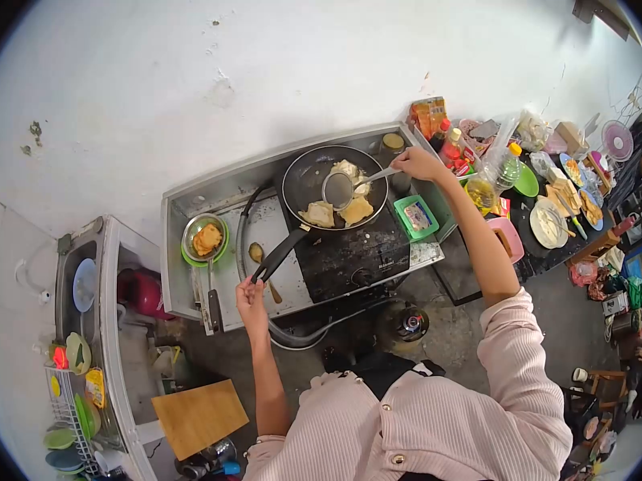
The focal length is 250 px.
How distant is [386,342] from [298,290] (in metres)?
0.757

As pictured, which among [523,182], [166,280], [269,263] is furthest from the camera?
[523,182]

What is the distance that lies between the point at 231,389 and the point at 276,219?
1.019 m

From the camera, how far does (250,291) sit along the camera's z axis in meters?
0.450

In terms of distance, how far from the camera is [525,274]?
1.922ft

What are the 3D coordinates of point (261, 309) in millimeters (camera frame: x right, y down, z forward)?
(-105, 119, 410)

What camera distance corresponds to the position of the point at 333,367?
3.952ft

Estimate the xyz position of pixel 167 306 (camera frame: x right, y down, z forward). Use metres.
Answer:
(-0.376, 0.157, 0.503)

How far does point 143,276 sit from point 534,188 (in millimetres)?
1787

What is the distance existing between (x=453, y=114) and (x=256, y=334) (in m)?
0.884

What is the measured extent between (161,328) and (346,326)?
3.916 feet

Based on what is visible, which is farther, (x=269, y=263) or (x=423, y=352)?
(x=423, y=352)

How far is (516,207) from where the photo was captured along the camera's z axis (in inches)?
26.91

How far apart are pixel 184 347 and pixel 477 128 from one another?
181.1 centimetres

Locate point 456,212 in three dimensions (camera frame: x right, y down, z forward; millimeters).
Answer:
(206, -43, 335)

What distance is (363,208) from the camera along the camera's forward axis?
589mm

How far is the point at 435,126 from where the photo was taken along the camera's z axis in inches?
27.86

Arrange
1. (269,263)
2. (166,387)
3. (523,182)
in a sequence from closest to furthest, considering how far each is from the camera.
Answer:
(269,263) → (523,182) → (166,387)

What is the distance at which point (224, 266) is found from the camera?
71.8 cm

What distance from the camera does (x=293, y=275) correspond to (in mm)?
699

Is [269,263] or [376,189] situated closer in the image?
[269,263]

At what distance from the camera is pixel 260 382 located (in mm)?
365
